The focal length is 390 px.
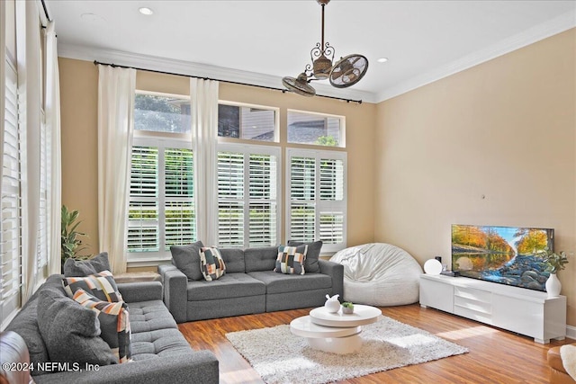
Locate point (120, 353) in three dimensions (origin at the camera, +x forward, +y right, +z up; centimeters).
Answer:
(212, -91, -88)

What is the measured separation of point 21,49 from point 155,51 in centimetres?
254

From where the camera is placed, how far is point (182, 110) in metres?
5.63

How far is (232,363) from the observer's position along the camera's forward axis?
3328 mm

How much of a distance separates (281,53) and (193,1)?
1.54 m

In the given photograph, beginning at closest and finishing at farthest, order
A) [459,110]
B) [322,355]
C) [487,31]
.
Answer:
1. [322,355]
2. [487,31]
3. [459,110]

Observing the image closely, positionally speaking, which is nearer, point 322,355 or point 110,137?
point 322,355

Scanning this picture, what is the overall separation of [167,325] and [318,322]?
1323 millimetres

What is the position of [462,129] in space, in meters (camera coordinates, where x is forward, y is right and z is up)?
(5.28, 2.35, 0.84)

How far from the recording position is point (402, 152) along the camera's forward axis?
6.36m

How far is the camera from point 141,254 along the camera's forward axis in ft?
17.3

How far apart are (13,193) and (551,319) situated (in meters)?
4.81

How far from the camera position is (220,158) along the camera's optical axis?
18.9 feet

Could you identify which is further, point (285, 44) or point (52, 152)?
point (285, 44)

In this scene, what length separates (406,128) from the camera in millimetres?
6285

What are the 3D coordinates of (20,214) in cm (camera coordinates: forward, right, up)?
(290, -198, -17)

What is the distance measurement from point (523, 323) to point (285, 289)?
2.64 meters

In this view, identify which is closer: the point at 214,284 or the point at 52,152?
the point at 52,152

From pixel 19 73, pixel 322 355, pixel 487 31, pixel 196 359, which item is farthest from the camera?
pixel 487 31

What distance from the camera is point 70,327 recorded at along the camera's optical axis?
1.85 metres

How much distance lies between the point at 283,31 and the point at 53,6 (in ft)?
7.71

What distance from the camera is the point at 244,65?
5.56 metres

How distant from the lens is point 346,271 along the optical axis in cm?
587
